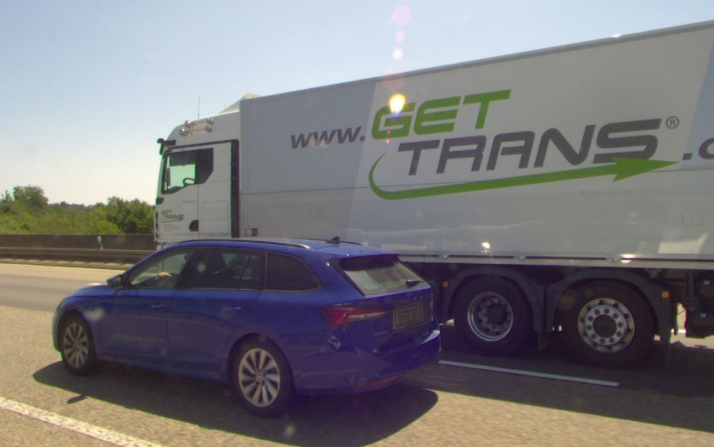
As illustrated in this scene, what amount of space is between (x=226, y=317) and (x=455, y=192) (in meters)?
3.53

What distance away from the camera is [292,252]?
476 centimetres

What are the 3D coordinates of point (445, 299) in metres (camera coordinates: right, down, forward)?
(0.79, 0.65, 4.95)

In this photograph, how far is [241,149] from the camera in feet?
29.7

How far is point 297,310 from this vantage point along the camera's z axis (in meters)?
4.44

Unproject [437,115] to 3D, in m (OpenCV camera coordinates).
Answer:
(1.07, -1.36, 7.28)

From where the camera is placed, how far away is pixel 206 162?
9.66 meters

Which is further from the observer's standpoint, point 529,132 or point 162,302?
point 529,132

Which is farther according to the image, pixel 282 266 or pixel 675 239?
pixel 675 239

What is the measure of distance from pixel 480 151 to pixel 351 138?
196 cm

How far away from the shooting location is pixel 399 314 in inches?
169

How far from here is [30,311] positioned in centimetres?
1095

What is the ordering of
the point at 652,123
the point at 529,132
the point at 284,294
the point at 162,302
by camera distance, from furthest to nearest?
the point at 529,132
the point at 652,123
the point at 162,302
the point at 284,294

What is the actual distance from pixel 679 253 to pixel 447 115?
3133mm

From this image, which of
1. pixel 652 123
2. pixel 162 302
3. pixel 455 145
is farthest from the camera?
pixel 455 145

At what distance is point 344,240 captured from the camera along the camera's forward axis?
18.9 ft

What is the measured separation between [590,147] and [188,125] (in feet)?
22.7

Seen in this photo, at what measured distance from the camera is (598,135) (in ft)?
20.3

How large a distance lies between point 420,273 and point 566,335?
117 inches

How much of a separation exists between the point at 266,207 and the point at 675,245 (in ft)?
18.8

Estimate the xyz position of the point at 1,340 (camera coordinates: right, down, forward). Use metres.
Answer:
(-5.06, 1.61, 8.00)

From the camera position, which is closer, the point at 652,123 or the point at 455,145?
the point at 652,123

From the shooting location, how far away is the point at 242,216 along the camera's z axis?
29.8 feet
